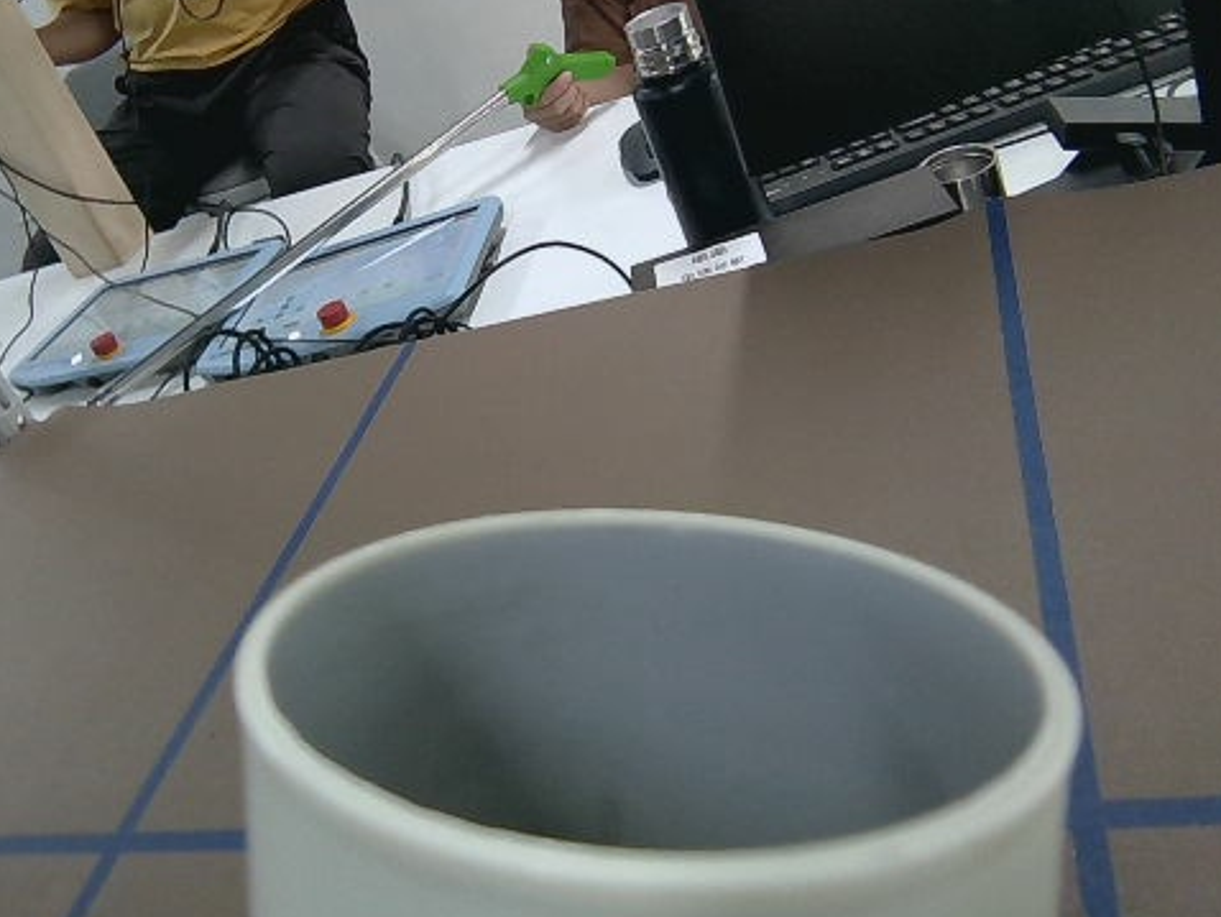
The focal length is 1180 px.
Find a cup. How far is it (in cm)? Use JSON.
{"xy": [568, 716], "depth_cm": 15.9}
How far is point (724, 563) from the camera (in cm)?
15.3
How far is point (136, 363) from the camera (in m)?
1.217
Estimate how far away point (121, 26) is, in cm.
202.9
